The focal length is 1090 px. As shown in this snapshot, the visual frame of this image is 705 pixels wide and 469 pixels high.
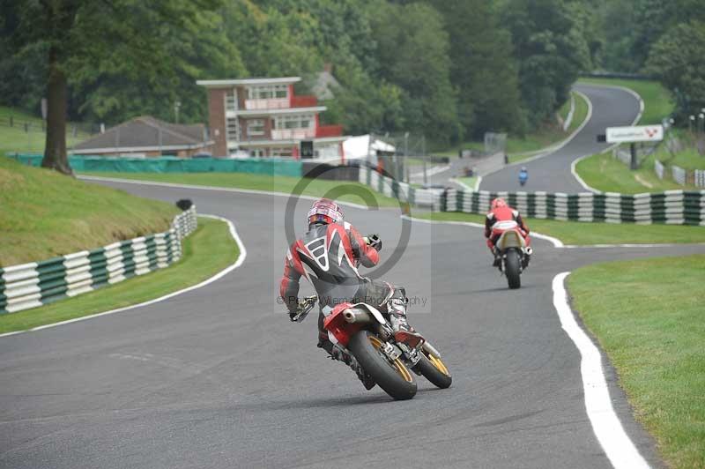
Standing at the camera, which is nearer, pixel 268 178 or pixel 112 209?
pixel 112 209

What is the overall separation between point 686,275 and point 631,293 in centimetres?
253

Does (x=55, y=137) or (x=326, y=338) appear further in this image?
(x=55, y=137)

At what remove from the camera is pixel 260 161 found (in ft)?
227

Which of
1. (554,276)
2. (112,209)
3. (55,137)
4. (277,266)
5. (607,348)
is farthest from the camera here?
(55,137)

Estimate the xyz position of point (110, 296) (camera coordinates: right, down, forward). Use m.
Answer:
(-4.61, 1.18, 20.72)

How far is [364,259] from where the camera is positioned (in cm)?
920

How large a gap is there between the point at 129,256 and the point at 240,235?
12.1m

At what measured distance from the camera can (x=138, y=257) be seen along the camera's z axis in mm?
25938

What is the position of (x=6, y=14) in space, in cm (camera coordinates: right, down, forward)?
(-1293, -822, 4062)

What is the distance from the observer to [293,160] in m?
69.7

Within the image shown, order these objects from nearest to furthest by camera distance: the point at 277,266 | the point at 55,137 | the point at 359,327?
the point at 359,327 → the point at 277,266 → the point at 55,137

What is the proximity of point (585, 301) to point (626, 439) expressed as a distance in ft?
27.5

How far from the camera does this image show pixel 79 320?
17125mm

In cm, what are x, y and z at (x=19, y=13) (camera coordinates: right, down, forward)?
(-1223, -812, 3997)

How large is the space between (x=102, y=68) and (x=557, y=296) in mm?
29898

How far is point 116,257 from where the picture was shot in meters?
24.4

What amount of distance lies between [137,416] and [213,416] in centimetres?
67

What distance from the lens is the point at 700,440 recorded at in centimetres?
623

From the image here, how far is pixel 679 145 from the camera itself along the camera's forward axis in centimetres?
7400

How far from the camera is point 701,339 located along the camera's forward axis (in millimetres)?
10234

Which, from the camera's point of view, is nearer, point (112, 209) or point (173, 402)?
point (173, 402)

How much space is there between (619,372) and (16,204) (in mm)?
22136
